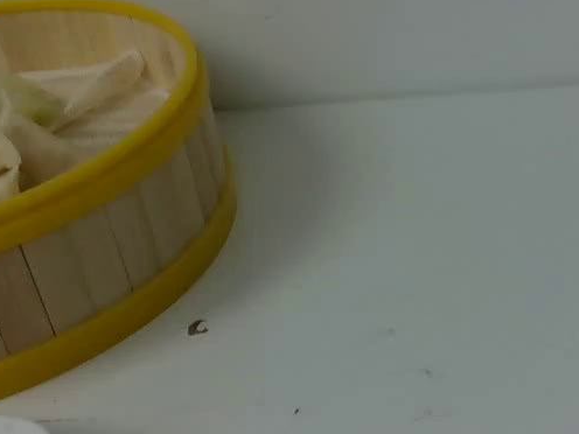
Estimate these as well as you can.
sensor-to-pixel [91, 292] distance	16.3in
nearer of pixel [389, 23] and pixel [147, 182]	pixel [147, 182]
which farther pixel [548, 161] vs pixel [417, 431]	pixel [548, 161]
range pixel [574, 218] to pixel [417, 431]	5.5in
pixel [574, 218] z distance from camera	17.4in
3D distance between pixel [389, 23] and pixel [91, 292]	9.0in
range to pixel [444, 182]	19.2in
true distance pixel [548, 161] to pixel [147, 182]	7.4in
